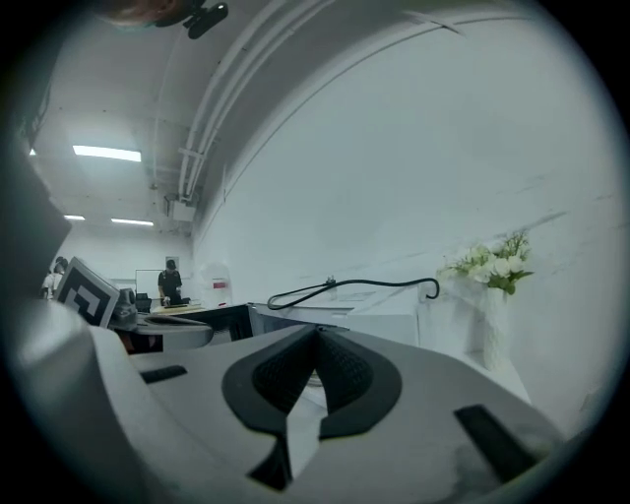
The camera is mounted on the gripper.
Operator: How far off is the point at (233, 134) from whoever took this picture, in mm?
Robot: 1925 millimeters.
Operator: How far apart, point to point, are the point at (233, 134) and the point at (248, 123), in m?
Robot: 0.621 meters.
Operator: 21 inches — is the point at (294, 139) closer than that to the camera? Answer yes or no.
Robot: No.
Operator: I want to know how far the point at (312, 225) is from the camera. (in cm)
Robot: 73.3 centimeters.
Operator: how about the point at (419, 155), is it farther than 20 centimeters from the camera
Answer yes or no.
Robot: Yes.
